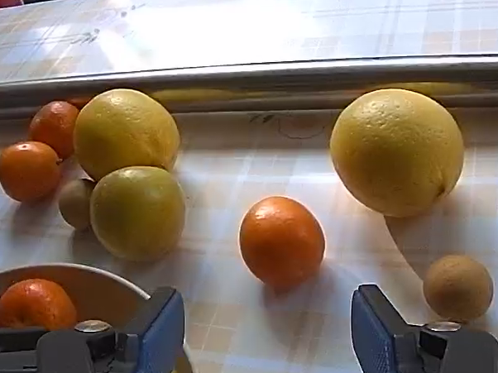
Q1. Smaller in real life: the tangerine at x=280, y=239 or the large yellow citrus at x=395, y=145?
A1. the tangerine

Q2. To put the bowl at x=100, y=294 where the small brown kiwi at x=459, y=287 is, should it go right or left in the photo?
A2. right

Q3. In the wrist camera image, does the tangerine need to be moved right or left to be at the large yellow citrus?
A3. right

Q4. Down or up in the picture: which way must the large yellow citrus go to end up at the tangerine?
A4. down

